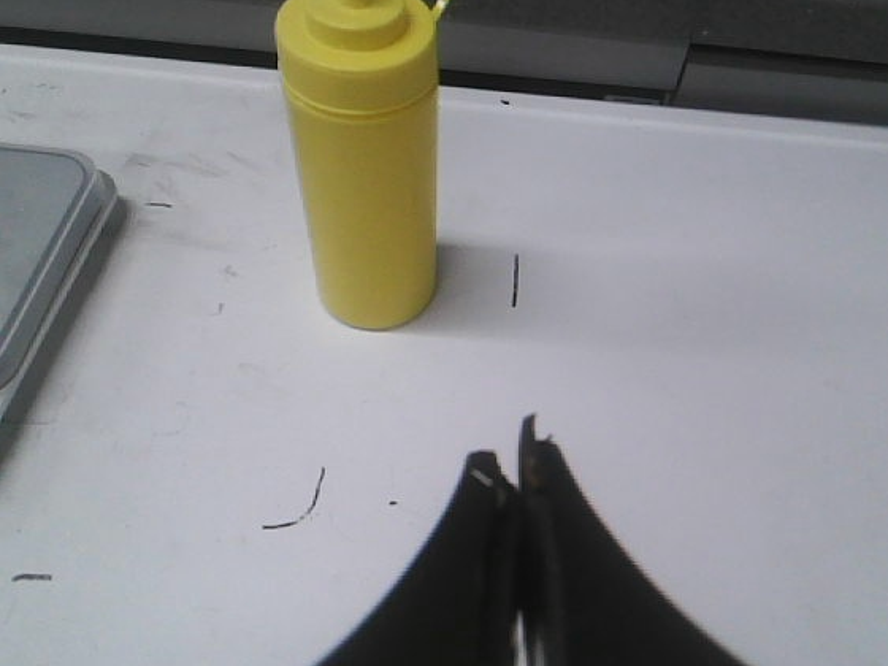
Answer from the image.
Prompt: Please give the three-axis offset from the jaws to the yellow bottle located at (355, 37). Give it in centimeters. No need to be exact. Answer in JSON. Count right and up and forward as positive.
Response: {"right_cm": -6, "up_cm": 6, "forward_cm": 20}

